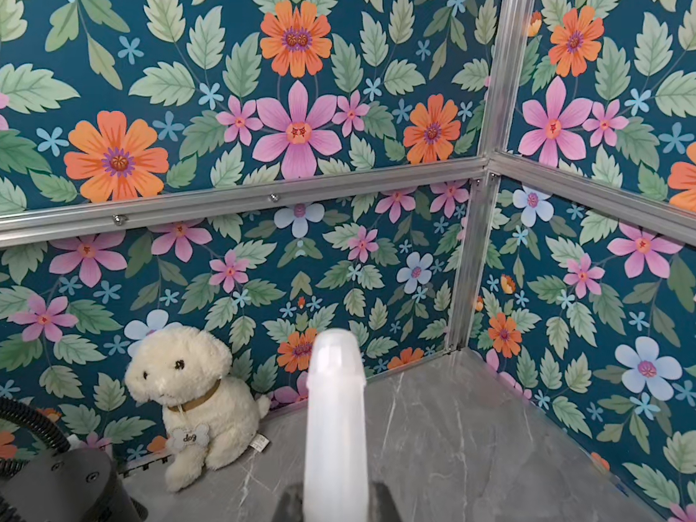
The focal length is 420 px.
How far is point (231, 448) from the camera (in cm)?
65.5
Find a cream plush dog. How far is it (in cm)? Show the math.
Position in the image: (176, 373)
Endpoints: (172, 327), (226, 464)
Span in pixels = √((226 - 172)² + (464 - 327)²) = 147 px
Physical span ≈ 21.7 cm
Depth = focal length · physical span / span in pixels = 420 · 21.7 / 147 = 62.0 cm
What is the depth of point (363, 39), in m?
0.613
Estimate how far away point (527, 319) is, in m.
0.789
